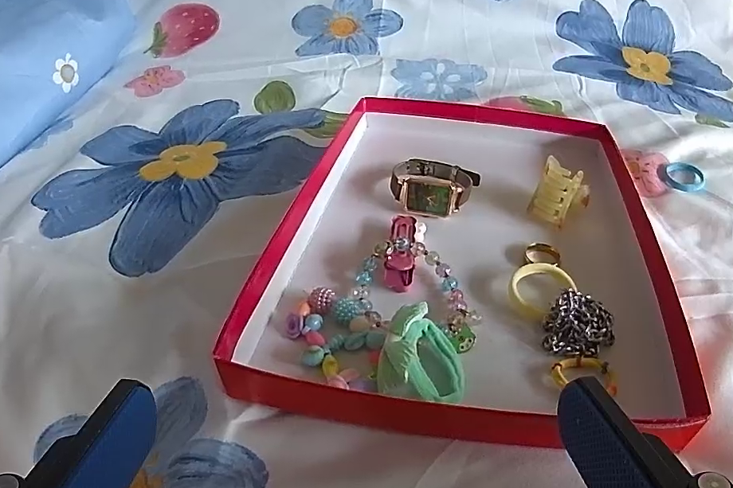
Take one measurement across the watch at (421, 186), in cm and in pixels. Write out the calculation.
Actual size ≈ 5.2 cm
Endpoints: (391, 182), (469, 194)
Size in the image = sqrt((469 - 391)^2 + (194 - 182)^2) = 79 px
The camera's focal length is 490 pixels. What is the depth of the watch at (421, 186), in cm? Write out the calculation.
Distance from the camera = focal length * actual size / size in the image = 490 * 5.2 / 79 = 32.3 cm
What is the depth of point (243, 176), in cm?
39.0
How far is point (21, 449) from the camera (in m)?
0.203
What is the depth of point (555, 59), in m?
0.593
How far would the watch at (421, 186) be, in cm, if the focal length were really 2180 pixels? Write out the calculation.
Distance from the camera = focal length * actual size / size in the image = 2180 * 5.2 / 79 = 143.5 cm
